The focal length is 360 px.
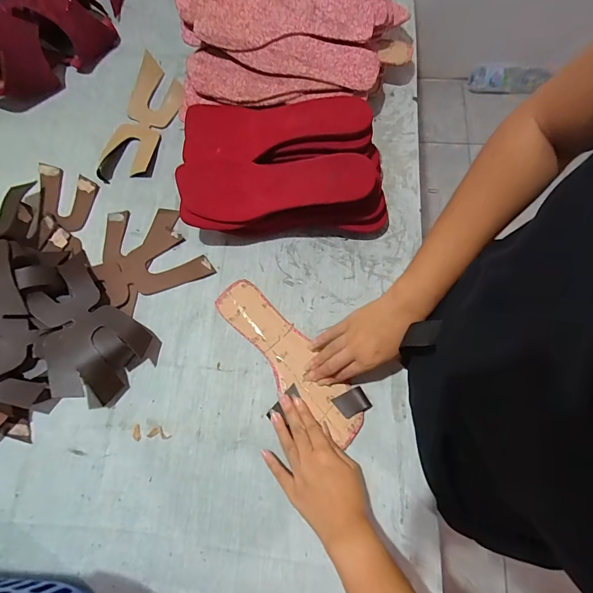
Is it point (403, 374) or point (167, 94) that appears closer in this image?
point (403, 374)

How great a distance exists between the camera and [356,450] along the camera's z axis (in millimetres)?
424

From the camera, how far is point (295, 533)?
0.408 m

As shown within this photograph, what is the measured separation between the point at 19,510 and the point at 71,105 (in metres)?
0.562

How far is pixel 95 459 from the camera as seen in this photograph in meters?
0.430

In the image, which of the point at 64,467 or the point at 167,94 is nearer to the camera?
the point at 64,467

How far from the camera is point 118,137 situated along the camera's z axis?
540 millimetres

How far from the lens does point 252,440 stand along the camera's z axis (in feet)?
1.421

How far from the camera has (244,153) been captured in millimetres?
456

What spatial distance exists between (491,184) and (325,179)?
0.571 ft

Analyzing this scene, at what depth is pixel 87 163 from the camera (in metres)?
0.524

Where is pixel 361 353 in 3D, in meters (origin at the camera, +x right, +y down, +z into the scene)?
(0.070, 0.061, 0.390)

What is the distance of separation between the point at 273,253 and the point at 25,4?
1.572 feet

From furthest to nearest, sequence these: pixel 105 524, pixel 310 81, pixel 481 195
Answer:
pixel 310 81 > pixel 105 524 > pixel 481 195

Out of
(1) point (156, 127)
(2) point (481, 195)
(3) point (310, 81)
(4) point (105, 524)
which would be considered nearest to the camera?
(2) point (481, 195)

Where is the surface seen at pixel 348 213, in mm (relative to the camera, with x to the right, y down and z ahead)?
(64, -104, 454)

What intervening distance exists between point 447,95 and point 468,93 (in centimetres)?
8.3

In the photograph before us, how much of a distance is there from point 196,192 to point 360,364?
0.933 ft

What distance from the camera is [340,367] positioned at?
0.402 m

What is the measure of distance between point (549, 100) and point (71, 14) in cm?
60.8

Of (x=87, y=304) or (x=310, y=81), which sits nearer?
(x=87, y=304)

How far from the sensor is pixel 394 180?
1.711 feet

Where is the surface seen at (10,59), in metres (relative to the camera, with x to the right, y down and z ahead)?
(-0.412, -0.341, 0.523)
